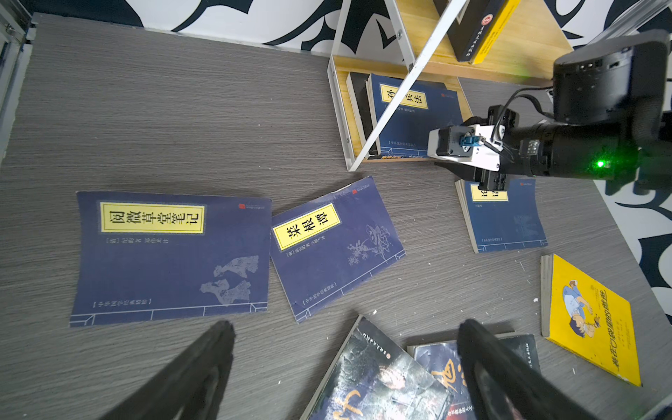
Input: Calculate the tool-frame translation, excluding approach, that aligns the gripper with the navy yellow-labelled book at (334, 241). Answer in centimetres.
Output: left: 1, down: 11
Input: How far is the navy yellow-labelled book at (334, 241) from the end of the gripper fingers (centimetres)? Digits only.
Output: 24
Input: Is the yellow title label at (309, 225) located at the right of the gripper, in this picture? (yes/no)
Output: no
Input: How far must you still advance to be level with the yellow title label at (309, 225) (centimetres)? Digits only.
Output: 22
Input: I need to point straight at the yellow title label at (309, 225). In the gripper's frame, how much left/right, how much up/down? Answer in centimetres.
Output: left: 5, down: 9
